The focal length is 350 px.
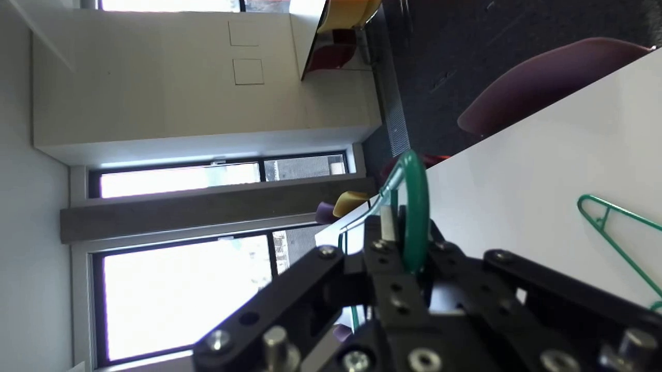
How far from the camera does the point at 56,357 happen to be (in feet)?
9.149

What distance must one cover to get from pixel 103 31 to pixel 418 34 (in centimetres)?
261.5

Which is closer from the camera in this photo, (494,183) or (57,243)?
(494,183)

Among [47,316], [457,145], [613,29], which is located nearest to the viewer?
[613,29]

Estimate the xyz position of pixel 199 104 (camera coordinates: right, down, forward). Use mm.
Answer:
(-1095, -710, 3083)

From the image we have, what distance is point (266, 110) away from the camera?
321.5cm

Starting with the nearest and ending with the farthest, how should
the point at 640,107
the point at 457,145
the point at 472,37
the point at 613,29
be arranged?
the point at 640,107 → the point at 613,29 → the point at 472,37 → the point at 457,145

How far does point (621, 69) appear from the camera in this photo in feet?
2.087

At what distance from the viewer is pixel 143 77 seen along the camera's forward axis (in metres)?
3.012

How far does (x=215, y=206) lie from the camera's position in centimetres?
338.2

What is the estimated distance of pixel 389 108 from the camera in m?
3.250

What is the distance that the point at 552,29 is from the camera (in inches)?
63.06

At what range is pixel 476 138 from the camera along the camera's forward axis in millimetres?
2160

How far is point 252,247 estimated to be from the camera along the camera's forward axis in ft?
12.366

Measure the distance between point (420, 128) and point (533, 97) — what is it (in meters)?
1.937

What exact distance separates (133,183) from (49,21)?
5.097 feet

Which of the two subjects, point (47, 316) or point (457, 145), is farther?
point (47, 316)

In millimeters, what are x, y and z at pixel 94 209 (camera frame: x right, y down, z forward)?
(-2040, 213, 3131)

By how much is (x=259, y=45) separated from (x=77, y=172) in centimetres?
206.1

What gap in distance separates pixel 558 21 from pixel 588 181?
1222mm

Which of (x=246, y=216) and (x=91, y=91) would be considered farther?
(x=246, y=216)

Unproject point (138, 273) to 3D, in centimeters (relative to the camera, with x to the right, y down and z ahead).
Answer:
(-182.7, 86.4, 346.4)

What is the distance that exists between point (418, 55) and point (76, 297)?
139.28 inches
